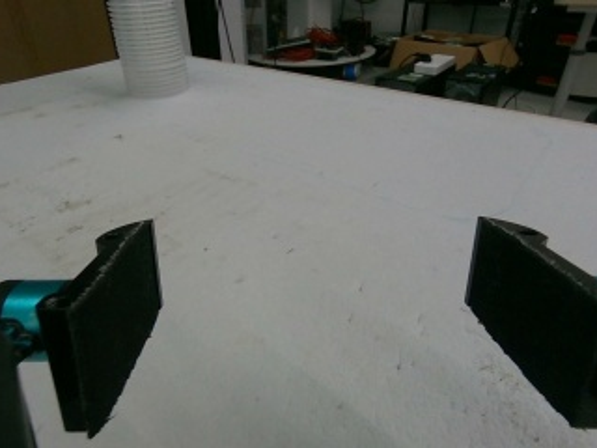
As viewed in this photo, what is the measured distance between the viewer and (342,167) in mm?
289

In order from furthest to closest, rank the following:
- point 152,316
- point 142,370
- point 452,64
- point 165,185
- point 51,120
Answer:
point 452,64
point 51,120
point 165,185
point 142,370
point 152,316

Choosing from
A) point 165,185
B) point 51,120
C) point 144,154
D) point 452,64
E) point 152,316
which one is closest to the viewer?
point 152,316

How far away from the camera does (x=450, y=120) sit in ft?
1.189

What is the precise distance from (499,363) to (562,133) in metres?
0.257

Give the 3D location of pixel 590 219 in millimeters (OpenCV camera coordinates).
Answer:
(159, -3, 233)

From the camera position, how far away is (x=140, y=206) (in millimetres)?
247

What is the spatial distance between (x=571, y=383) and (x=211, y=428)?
10.4 centimetres

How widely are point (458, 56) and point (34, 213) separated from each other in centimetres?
178.9

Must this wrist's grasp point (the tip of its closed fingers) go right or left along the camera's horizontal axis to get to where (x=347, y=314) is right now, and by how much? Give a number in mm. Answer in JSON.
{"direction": "right", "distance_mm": 20}

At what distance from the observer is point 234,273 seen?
19.5 cm

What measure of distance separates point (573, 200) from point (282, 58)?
219.4cm

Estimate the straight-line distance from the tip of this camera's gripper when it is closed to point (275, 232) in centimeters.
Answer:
11.2

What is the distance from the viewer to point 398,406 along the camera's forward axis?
14.0 centimetres

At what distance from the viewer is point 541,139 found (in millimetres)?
326

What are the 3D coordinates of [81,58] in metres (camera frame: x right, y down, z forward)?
(-0.987, -0.750, 1.765)

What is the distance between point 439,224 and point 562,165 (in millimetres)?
126

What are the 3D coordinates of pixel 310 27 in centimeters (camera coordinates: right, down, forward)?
(6.7, -114.4, 235.9)

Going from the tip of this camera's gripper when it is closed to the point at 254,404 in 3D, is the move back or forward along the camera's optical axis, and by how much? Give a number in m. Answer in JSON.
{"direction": "forward", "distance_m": 0.027}

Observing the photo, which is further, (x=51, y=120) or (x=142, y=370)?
(x=51, y=120)

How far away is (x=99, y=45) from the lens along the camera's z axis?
1.830 metres

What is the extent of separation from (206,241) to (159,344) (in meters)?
0.069

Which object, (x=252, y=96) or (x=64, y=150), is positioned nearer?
(x=64, y=150)

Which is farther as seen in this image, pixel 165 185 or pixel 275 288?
pixel 165 185

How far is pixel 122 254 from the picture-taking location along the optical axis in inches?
3.10

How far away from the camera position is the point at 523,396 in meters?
0.143

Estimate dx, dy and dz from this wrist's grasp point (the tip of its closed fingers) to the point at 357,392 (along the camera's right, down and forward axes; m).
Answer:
(0.020, 0.053, 0.031)
